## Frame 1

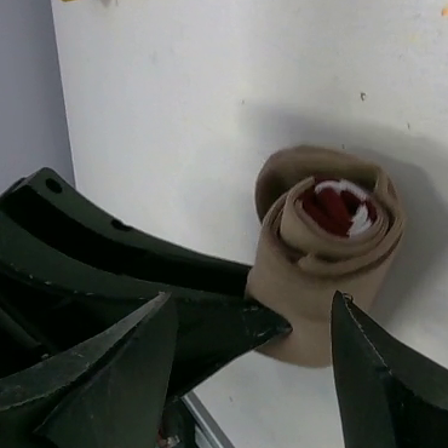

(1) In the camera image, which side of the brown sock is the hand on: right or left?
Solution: left
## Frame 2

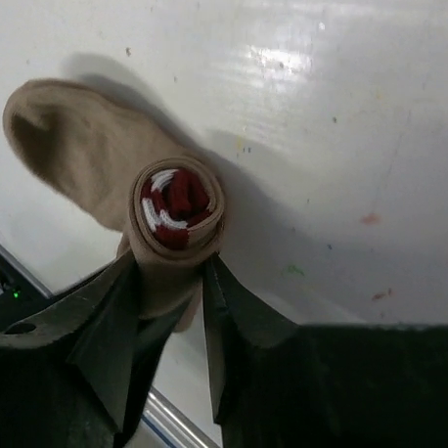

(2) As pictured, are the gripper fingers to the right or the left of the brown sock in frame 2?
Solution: right
